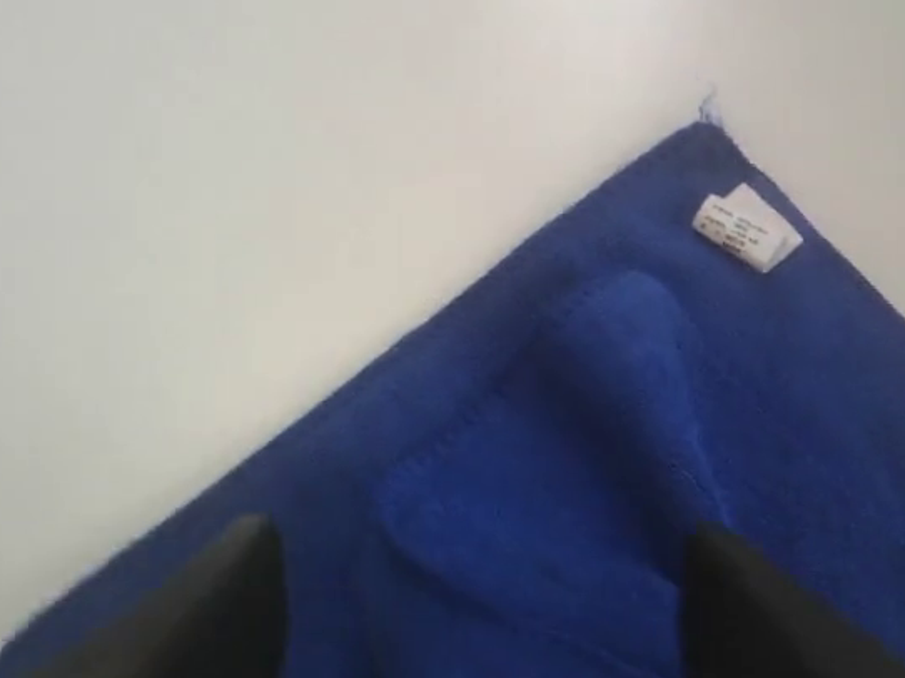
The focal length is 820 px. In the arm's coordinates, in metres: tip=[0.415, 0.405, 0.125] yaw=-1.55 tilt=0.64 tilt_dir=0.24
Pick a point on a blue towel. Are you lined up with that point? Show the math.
Blue towel: at (488, 505)
Going straight down, the gripper lands at: (532, 587)
Error right in the image ≈ -0.013 m
Error up in the image ≈ 0.022 m
Image right, in the arm's axes = (cos(yaw), sin(yaw)) = (cos(-1.55), sin(-1.55)) = (0.021, -1.000)
Image up, in the arm's axes = (-sin(yaw), cos(yaw)) = (1.000, 0.021)
Move = error right * image right + error up * image up = -0.013 * (0.021, -1.000) + 0.022 * (1.000, 0.021) = (0.022, 0.013) m
Target = tip + move = (0.415, 0.405) + (0.022, 0.013) = (0.437, 0.418) m
Length of the move = sqrt(0.022^2 + 0.013^2) = 0.026 m
Lined up (within 0.02 m)? 0.026 >= 0.02, so no
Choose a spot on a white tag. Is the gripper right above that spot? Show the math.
White tag: at (752, 237)
Going straight down, the gripper lands at: (532, 587)
Error right in the image ≈ 0.066 m
Error up in the image ≈ 0.103 m
Image right, in the arm's axes = (cos(yaw), sin(yaw)) = (cos(-1.55), sin(-1.55)) = (0.021, -1.000)
Image up, in the arm's axes = (-sin(yaw), cos(yaw)) = (1.000, 0.021)
Move = error right * image right + error up * image up = 0.066 * (0.021, -1.000) + 0.103 * (1.000, 0.021) = (0.104, -0.064) m
Target = tip + move = (0.415, 0.405) + (0.104, -0.064) = (0.519, 0.341) m
Length of the move = sqrt(0.104^2 + (-0.064)^2) = 0.122 m
Lined up (within 0.02 m)? 0.122 >= 0.02, so no
